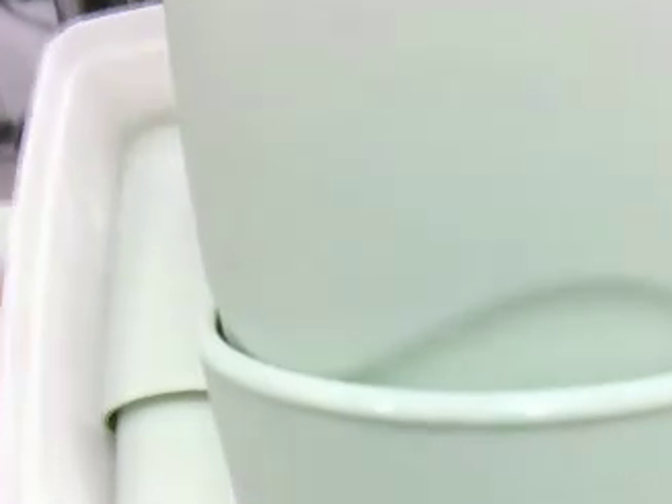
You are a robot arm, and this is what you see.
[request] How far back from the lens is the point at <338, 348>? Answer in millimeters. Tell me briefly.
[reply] Relative to the camera, the point at <338, 348> sits at a depth of 68 mm.
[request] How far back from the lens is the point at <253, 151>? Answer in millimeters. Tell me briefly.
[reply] Relative to the camera, the point at <253, 151> sits at a depth of 67 mm.
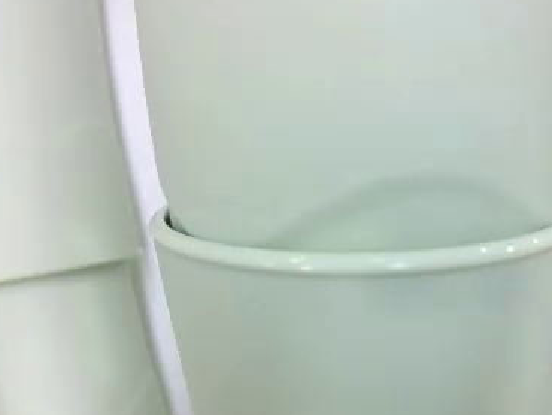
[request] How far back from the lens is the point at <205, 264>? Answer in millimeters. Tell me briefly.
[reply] Relative to the camera, the point at <205, 264> sits at a depth of 69 mm.
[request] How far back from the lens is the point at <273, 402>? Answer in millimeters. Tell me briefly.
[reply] Relative to the camera, the point at <273, 402> sits at a depth of 72 mm.
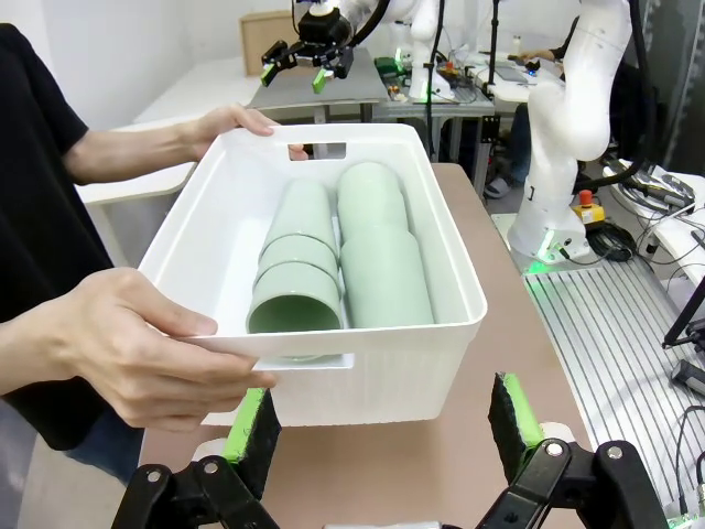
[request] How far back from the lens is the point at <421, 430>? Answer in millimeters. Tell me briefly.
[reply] Relative to the camera, the point at <421, 430> sits at a depth of 473 mm.
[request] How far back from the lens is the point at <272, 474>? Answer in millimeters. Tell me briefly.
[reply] Relative to the camera, the point at <272, 474> sits at a depth of 433 mm.
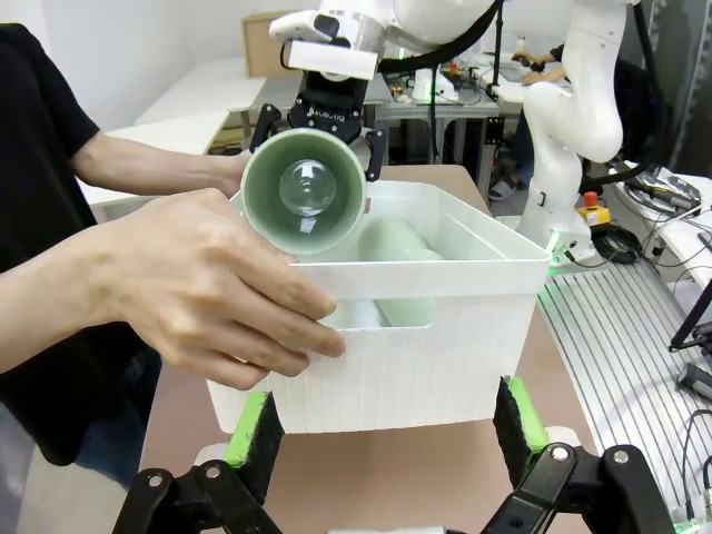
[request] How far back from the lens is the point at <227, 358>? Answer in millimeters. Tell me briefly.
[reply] Relative to the camera, the point at <227, 358> sits at a depth of 192 mm.
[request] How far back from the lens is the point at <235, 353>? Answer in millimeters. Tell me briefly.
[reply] Relative to the camera, the point at <235, 353> sits at a depth of 187 mm.
